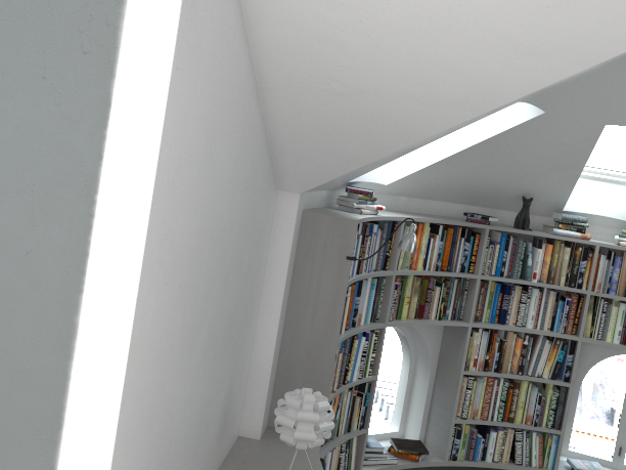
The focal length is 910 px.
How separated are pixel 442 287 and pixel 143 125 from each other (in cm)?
455

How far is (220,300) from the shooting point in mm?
4059

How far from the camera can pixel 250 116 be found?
398 cm

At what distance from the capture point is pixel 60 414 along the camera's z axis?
9.07 ft

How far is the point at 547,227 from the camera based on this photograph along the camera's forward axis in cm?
723

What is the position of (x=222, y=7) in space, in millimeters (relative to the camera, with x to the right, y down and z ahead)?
(-311, -782, 3111)

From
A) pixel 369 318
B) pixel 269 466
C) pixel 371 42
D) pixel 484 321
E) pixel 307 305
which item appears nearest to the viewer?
pixel 371 42

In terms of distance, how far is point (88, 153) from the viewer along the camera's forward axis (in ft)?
8.80

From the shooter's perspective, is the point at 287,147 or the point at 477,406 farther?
the point at 477,406

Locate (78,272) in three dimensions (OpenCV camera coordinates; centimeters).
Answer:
(-69, 11, 272)

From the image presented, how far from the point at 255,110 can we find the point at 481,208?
3613 millimetres

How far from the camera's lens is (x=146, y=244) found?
2.71 metres

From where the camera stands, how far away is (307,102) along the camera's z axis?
161 inches

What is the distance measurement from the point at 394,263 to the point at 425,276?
49 centimetres

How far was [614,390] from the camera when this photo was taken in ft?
102

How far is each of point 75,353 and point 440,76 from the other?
179 cm

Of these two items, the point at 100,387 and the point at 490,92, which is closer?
the point at 100,387

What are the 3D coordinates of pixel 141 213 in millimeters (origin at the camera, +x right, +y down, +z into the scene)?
(-502, -64, 2682)

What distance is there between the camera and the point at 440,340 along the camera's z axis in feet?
24.1

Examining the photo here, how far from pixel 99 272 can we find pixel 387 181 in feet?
13.1

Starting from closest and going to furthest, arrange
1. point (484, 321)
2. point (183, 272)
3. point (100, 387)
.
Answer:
1. point (100, 387)
2. point (183, 272)
3. point (484, 321)

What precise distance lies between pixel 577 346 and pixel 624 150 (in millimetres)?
13349

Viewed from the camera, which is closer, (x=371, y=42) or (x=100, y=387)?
(x=100, y=387)
